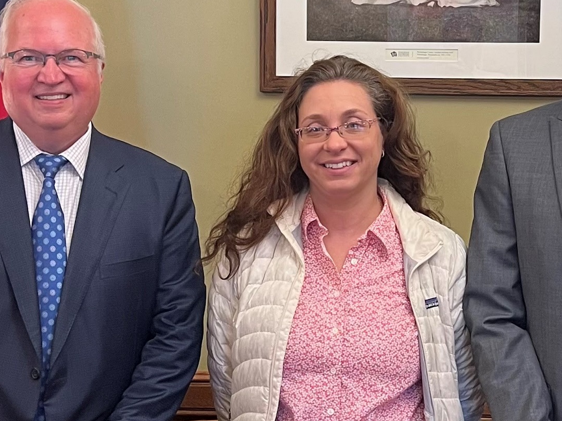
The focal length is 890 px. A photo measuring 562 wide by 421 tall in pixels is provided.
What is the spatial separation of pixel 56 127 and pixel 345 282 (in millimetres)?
678

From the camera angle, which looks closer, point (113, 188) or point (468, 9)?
point (113, 188)

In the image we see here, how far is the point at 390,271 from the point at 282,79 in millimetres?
901

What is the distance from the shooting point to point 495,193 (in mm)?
1860

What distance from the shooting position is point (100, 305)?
180 cm

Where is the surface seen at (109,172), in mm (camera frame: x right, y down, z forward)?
(-358, -80, 1887)

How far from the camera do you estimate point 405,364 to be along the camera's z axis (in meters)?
1.83

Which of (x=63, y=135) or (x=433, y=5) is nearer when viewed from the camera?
(x=63, y=135)

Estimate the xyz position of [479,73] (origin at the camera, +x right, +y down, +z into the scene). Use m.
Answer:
(0.57, -0.40, 2.54)

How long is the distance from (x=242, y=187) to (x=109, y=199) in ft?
1.27

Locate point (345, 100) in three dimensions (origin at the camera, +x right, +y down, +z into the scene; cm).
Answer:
(14, -24, 192)

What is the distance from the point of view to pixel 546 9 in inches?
98.5

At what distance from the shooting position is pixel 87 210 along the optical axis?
1834 millimetres

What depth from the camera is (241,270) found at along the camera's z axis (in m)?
1.98

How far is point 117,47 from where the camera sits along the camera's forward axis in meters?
2.68

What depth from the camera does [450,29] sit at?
253 centimetres

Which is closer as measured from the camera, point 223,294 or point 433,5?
point 223,294

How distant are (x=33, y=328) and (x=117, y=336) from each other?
17 centimetres

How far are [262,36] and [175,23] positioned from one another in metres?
0.27

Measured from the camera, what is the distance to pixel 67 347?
1783 millimetres

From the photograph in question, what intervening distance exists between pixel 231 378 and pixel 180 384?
17 cm
